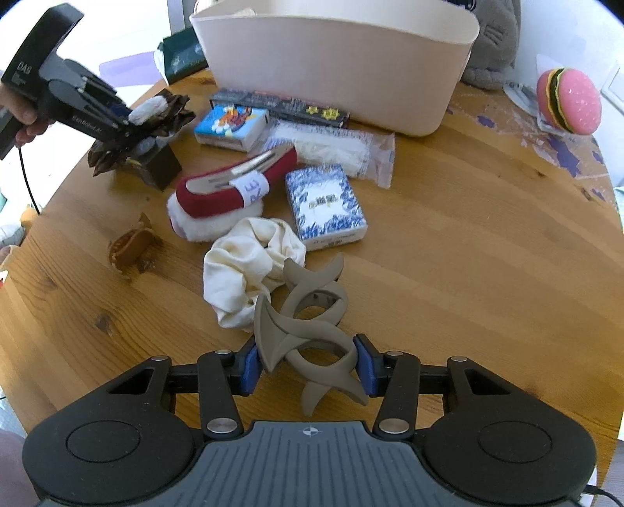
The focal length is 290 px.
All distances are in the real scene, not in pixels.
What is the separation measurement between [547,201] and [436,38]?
0.213m

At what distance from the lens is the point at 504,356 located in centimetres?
17.5

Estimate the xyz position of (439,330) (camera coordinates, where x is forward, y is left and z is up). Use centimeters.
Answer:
(18.7, -9.2, -4.2)

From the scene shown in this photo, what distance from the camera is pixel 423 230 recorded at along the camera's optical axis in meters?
0.219

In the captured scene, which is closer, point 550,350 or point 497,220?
point 550,350

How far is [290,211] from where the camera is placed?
0.741ft

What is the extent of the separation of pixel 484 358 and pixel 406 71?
0.219m

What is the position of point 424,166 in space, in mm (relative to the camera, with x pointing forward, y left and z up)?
(246, -108, 94)

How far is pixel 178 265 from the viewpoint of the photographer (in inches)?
8.38

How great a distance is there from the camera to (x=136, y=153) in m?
0.217

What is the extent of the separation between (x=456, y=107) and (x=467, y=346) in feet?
0.875

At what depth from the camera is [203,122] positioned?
0.811ft

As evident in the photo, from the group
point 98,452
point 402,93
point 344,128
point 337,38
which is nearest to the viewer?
point 98,452

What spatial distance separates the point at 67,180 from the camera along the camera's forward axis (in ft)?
0.864

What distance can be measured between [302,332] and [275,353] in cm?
1.6

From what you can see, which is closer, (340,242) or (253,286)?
(253,286)

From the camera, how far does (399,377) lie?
7.9 centimetres

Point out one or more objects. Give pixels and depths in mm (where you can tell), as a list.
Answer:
- cream fabric scrunchie [250, 273]: 169 mm
- blue-and-white patterned pack [325, 203]: 205 mm
- round pale-wood worktop [468, 273]: 203 mm
- crinkled clear plastic sachet [332, 148]
